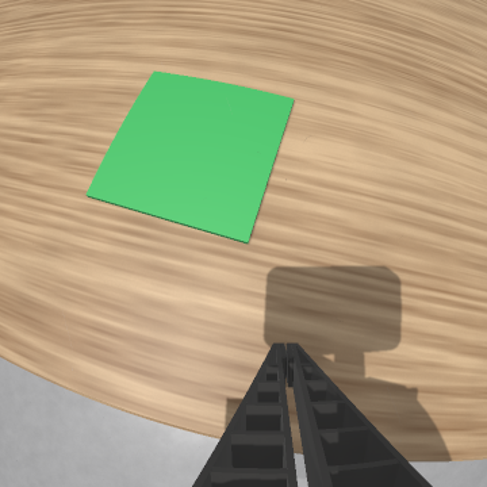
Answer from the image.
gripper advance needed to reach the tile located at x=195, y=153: 34 millimetres
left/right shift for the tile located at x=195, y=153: Left 49 millimetres
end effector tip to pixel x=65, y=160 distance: 175 millimetres
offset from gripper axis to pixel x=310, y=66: Right 22 millimetres / up 173 millimetres
